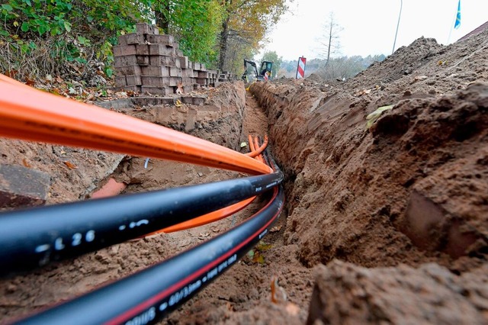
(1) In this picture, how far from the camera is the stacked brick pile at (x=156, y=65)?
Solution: I'd estimate 161.8 inches.
